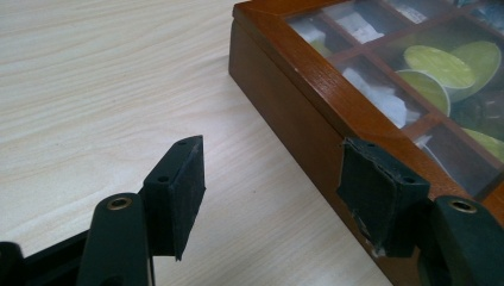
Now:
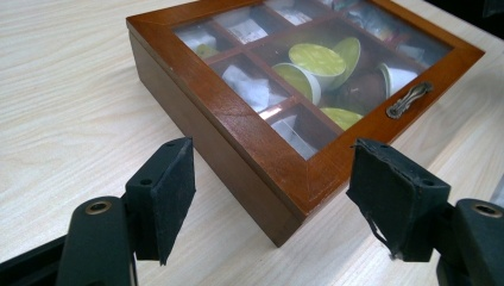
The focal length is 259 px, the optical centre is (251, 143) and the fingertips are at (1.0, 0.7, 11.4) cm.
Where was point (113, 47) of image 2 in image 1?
[198, 34]
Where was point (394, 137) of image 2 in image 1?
out of view
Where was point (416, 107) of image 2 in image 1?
out of view
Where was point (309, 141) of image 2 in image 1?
[455, 172]
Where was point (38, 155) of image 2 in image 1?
[131, 151]
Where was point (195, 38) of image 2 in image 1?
[305, 33]
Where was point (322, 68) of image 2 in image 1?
[448, 78]
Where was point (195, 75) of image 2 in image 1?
[323, 80]
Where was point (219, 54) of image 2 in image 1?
[336, 53]
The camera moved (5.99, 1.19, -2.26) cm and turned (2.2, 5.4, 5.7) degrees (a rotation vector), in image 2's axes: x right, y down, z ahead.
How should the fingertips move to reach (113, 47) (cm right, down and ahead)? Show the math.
In image 1: (198, 34)
Lens distortion: small
With the camera's turn undone = (198, 34) rotated by (-2.2, -5.4, -5.7) degrees = (163, 50)
Disparity in x = 163 - 113 = 50 px
Pixels from centre = 163 - 251 = -88 px
Depth = (focal length * move right - pixels from centre * move ahead) / disparity = (259 * 5.99 - (-88) * (-2.26)) / 50 = (1551.41 - 198.88) / 50 = 1352.53 / 50 = 27.1 cm
Right of the camera: about -14.7 cm
Down from the camera: about -10.1 cm
From the fingertips = (right, down, depth) - fingertips = (-14.7, -10.1, 27.1) - (1.0, 0.7, 11.4) = (-15.7, -10.8, 15.7) cm
Between the fingers? no
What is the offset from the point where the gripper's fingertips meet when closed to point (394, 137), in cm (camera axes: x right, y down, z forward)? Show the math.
In image 1: out of view, so can't triangulate
Estimated depth: about 16.2 cm
Right of the camera = (x - centre x) * depth / focal length = (394 - 251) * 16.2 / 259 = 8.9 cm
Down from the camera = (y - centre y) * depth / focal length = (137 - 143) * 16.2 / 259 = -0.4 cm
From the fingertips = (right, down, depth) - fingertips = (8.9, -0.4, 16.2) - (1.0, 0.7, 11.4) = (7.9, -1.1, 4.8) cm
Between the fingers? no
